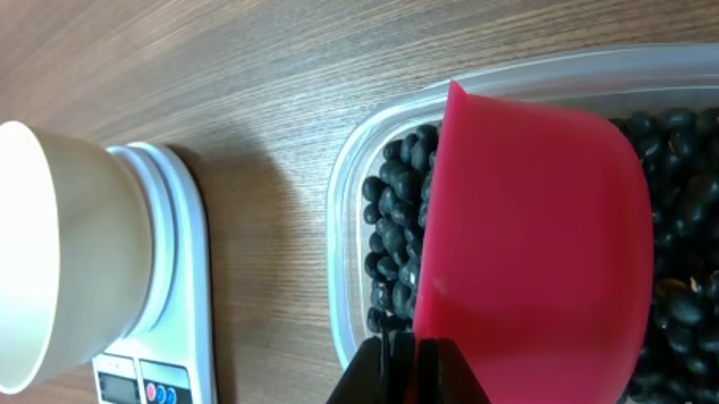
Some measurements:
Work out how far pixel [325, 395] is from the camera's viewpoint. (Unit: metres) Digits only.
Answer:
0.305
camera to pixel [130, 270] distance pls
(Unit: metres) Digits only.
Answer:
0.329
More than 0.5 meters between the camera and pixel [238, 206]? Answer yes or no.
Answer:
No.
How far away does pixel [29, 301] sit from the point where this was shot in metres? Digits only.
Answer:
0.407
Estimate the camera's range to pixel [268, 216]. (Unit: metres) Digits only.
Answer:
0.338
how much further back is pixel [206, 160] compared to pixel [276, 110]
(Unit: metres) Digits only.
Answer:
0.051
